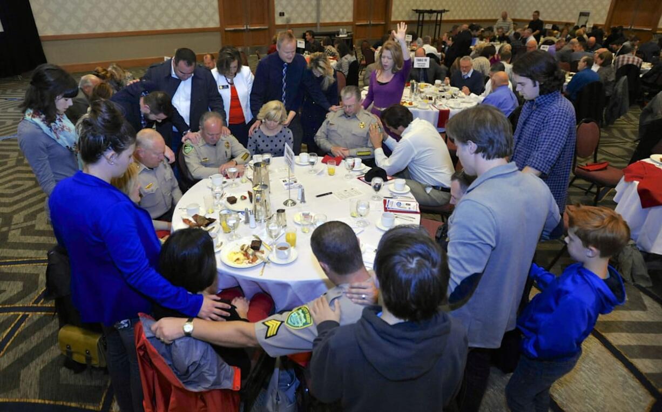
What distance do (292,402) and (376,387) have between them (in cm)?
119

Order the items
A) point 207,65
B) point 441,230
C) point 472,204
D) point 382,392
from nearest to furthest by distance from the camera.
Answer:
point 382,392
point 472,204
point 441,230
point 207,65

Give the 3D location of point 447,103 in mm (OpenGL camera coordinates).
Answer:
(1850, 1615, -6293)

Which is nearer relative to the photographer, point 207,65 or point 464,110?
point 464,110

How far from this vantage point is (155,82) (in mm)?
4312

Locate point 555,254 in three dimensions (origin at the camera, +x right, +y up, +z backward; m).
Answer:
(2.36, -0.51, -4.18)

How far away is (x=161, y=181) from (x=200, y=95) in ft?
5.08

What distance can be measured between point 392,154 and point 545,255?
1975 mm

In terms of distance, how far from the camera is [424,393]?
129 cm

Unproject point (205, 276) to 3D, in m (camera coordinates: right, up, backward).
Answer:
(-0.59, -0.34, -1.89)

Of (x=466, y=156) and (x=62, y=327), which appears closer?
(x=466, y=156)

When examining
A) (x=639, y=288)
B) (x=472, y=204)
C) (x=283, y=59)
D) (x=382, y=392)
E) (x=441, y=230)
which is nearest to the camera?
(x=382, y=392)

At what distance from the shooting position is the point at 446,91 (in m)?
7.13

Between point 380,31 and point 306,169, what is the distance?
15.1 m

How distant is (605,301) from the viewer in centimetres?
191

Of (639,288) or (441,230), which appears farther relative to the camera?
(639,288)

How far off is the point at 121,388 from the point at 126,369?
146 mm

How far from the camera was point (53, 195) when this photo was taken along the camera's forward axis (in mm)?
1768

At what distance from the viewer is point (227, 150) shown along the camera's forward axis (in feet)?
13.2

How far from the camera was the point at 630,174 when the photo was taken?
12.6 ft

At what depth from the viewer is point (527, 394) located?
2.15 m

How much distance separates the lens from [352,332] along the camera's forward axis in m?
1.25

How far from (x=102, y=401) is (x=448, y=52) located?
11.2 metres
